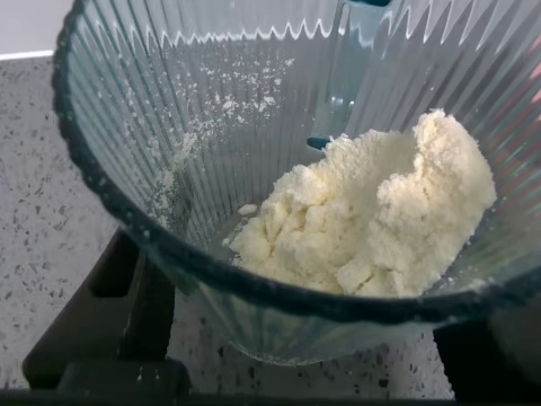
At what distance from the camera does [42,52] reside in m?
0.23

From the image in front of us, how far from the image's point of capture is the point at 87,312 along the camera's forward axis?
0.07m

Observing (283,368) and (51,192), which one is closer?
(283,368)

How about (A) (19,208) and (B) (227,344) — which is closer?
(B) (227,344)

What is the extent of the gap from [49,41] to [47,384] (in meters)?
0.24

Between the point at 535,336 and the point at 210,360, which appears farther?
the point at 210,360

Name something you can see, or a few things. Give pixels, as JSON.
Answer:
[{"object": "ribbed cup", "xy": [247, 147]}]

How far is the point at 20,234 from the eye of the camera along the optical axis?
0.563ft

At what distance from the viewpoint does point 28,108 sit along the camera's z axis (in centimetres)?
21.1

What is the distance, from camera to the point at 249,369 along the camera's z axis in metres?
0.14

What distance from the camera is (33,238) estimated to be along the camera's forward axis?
170mm

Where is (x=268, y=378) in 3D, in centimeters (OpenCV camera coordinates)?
(-0.1, 6.7, 13.8)

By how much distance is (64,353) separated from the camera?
0.213 feet

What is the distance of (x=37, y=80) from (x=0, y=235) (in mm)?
107

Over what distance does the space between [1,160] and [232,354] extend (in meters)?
0.16

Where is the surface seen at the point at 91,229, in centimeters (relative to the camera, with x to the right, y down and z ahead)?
(-8.5, 1.3, 17.2)

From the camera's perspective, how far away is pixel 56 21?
219 millimetres
